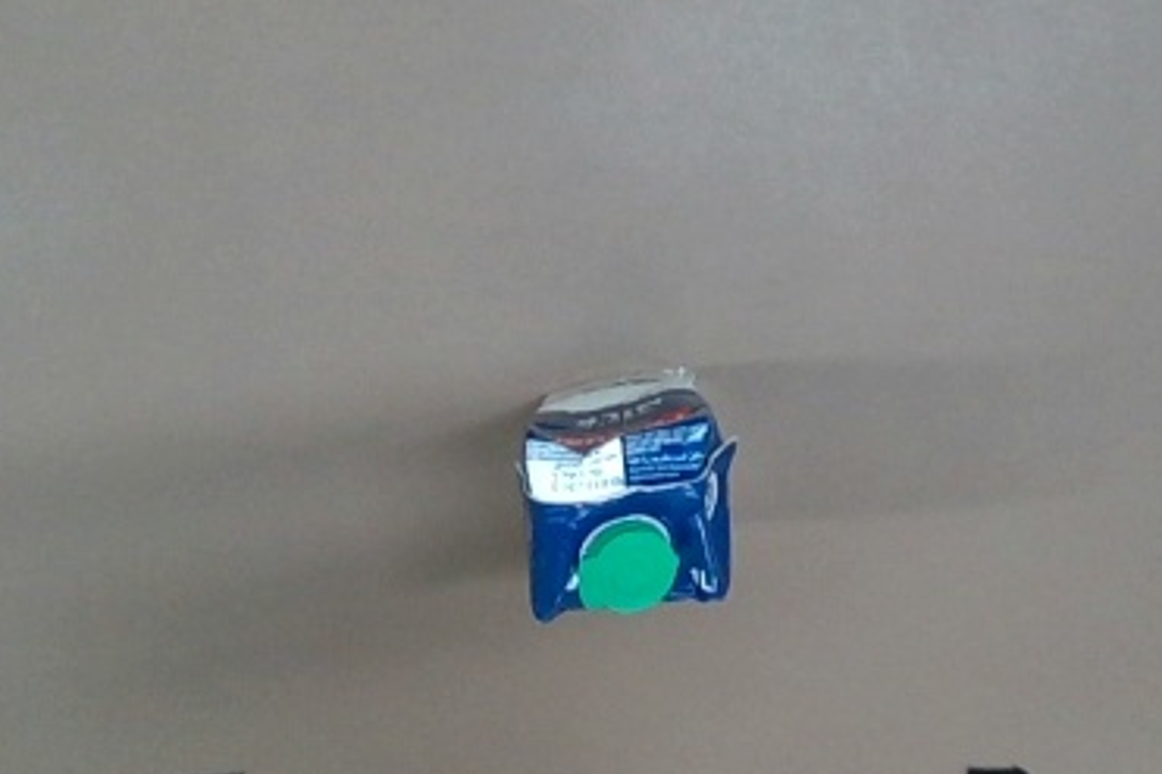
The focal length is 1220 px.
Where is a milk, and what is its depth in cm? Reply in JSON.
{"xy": [627, 506], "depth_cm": 41.3}
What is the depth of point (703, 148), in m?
0.595
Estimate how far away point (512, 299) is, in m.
0.604
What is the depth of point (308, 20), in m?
0.584
